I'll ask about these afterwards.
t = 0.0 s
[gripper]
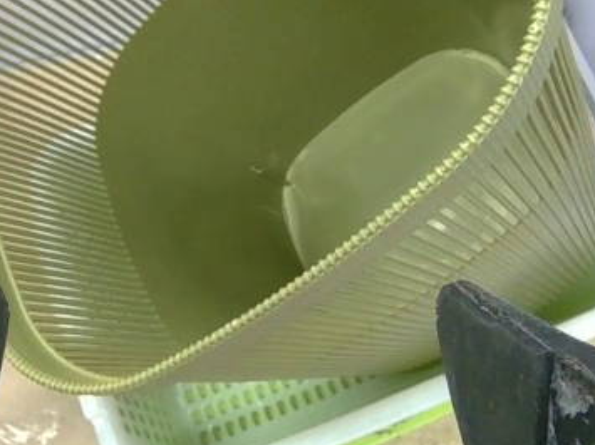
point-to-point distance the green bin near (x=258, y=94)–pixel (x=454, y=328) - 37 cm
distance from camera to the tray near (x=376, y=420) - 40 cm
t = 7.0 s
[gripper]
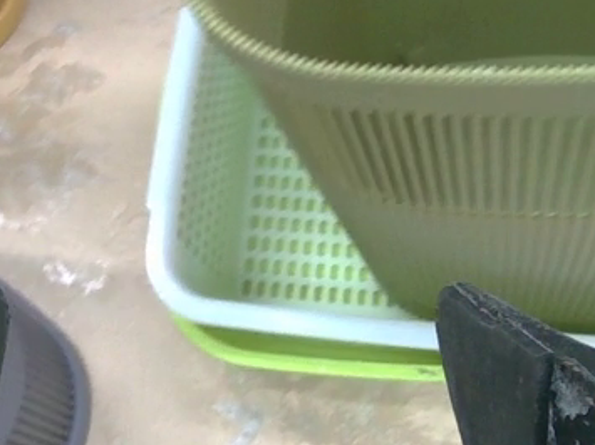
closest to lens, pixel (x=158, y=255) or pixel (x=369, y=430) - pixel (x=158, y=255)
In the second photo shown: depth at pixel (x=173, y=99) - 42 cm
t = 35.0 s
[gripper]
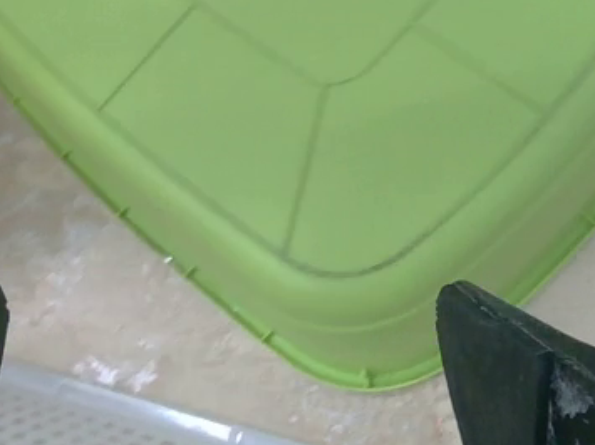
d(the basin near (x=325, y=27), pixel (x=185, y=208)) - 9 cm
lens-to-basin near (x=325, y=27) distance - 29 cm
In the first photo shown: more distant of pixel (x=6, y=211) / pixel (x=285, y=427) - pixel (x=285, y=427)
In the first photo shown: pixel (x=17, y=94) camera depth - 36 cm
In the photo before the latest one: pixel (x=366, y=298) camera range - 49 cm
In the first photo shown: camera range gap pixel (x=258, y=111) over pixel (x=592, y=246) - 8 cm
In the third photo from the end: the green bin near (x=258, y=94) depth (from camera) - 49 cm
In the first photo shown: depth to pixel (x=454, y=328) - 14 cm
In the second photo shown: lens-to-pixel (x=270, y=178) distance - 51 cm
